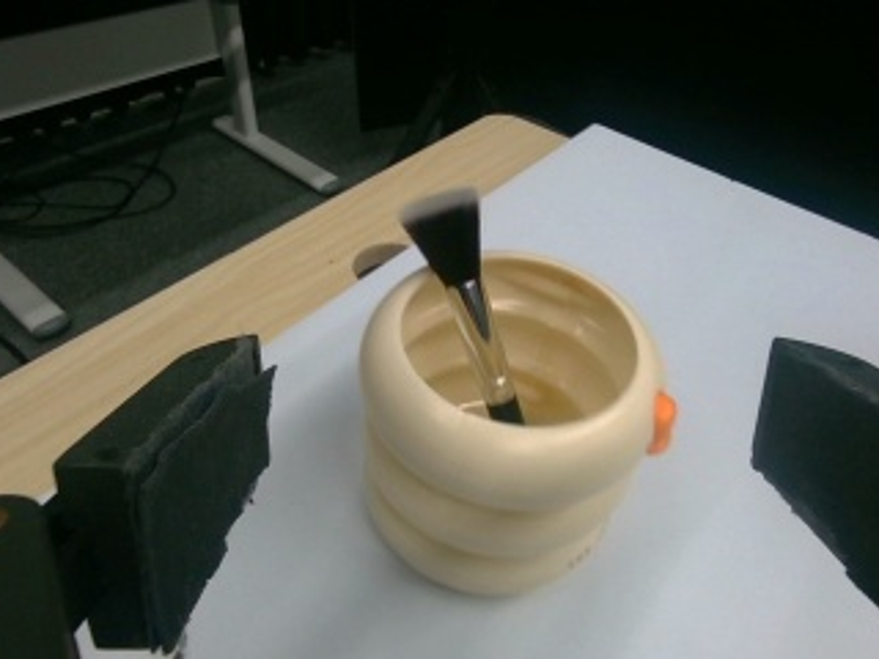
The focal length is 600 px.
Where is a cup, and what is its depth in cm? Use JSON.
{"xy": [493, 495], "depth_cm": 17.5}
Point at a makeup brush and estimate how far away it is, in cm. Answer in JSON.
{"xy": [440, 218], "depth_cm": 19.4}
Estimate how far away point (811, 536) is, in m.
0.264
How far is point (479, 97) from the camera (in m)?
1.505
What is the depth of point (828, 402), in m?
0.081
